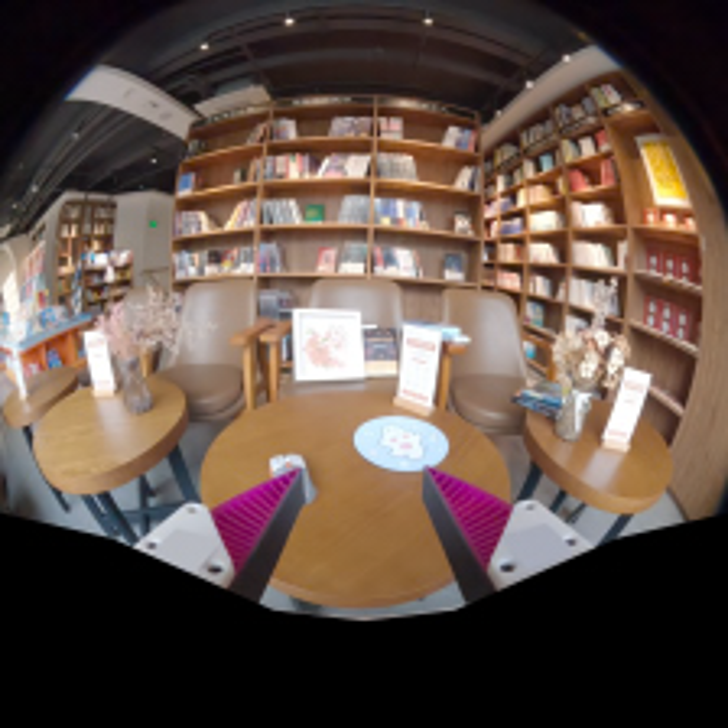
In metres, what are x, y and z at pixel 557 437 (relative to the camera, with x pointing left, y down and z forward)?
(-0.488, 0.187, 0.578)

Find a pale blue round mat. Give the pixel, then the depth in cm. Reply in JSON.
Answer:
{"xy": [401, 443], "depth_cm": 57.1}

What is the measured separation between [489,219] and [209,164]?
148.99 inches

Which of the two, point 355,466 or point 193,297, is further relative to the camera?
point 193,297

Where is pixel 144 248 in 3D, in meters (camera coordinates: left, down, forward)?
(4.891, -2.544, 4.465)

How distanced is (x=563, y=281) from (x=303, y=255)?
7.901 feet

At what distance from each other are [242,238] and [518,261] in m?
3.05

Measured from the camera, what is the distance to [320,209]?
2.06m

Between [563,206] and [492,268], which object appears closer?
[563,206]

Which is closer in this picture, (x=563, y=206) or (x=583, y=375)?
(x=583, y=375)

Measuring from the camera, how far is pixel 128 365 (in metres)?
0.52

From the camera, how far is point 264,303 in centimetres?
209.6

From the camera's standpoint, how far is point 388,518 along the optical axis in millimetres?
380

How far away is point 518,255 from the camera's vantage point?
9.881ft

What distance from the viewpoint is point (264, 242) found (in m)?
2.08

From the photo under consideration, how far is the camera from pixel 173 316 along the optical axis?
0.56 metres

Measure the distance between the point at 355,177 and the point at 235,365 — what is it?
157.1cm

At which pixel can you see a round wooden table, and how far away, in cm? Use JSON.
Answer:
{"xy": [342, 489], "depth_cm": 43.9}

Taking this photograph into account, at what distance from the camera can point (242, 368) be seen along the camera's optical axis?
121.5 centimetres
